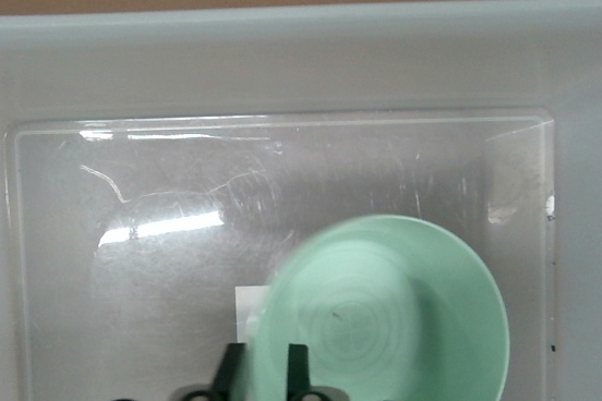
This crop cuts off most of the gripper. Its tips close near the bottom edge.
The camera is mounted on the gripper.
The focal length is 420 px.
<question>How should I move, left or right, to get my gripper in line with the green bowl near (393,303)?</question>
<answer>right</answer>
<question>Estimate how much forward motion is left before the fingertips come level with the green bowl. In mm, please.</question>
<answer>approx. 50 millimetres</answer>
<question>Based on the wrist camera, what up or down move of the end effector aligns it with the green bowl, in mm?</question>
<answer>up 19 millimetres</answer>
